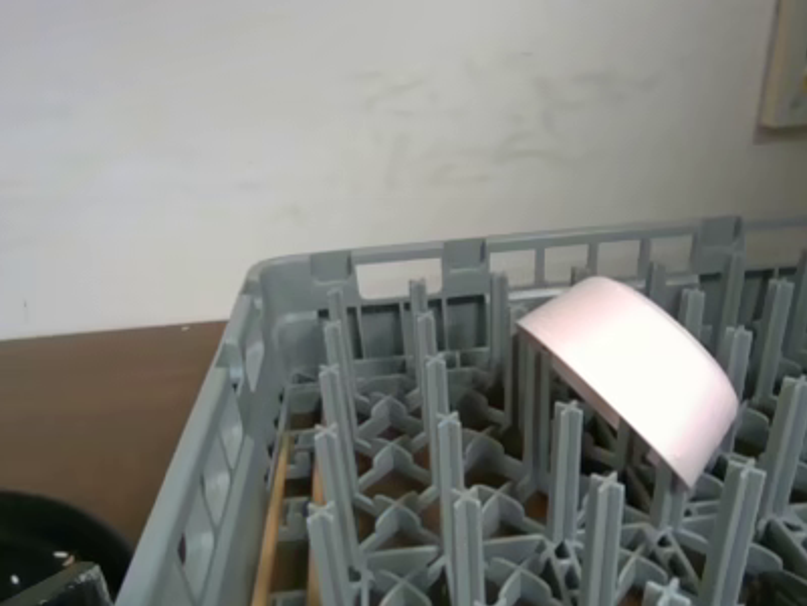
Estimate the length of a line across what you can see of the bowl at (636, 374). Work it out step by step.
True size ≈ 10.3 cm
Opposite edges: (560, 295), (721, 443)
Size in pixels = √((721 - 560)² + (443 - 295)²) = 219 px
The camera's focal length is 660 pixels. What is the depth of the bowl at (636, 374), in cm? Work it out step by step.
Distance from the camera = focal length · true size / size in pixels = 660 · 10.3 / 219 = 31.0 cm
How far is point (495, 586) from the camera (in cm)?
31.2
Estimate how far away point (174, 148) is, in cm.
56.4
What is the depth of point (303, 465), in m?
0.402
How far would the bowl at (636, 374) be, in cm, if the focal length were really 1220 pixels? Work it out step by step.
Distance from the camera = focal length · true size / size in pixels = 1220 · 10.3 / 219 = 57.4 cm
